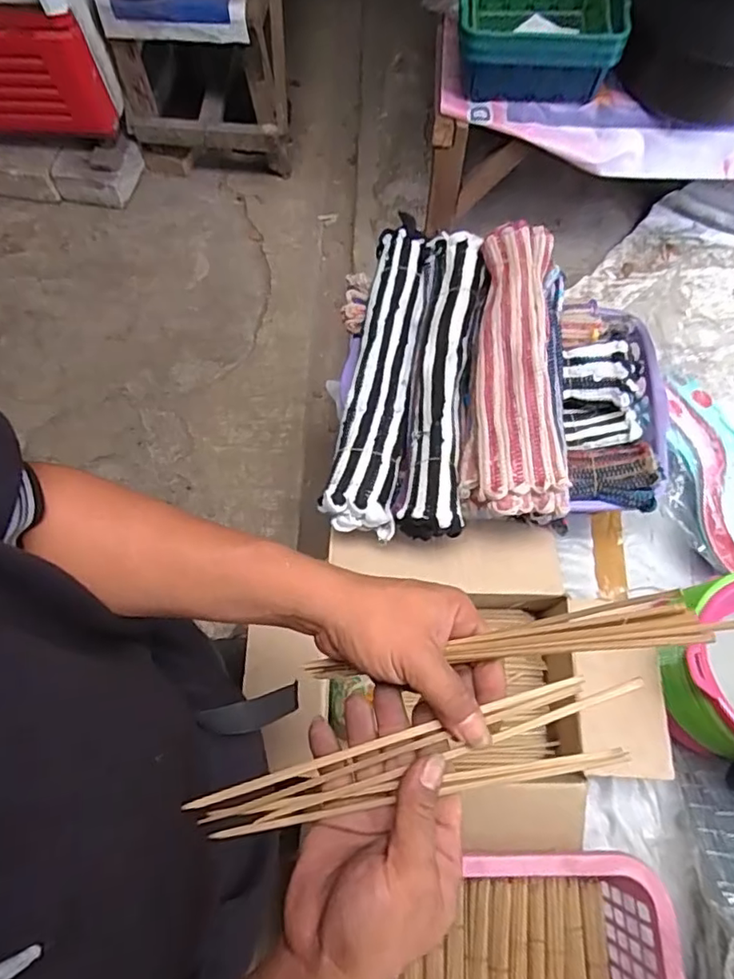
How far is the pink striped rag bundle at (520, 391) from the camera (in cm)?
69.1
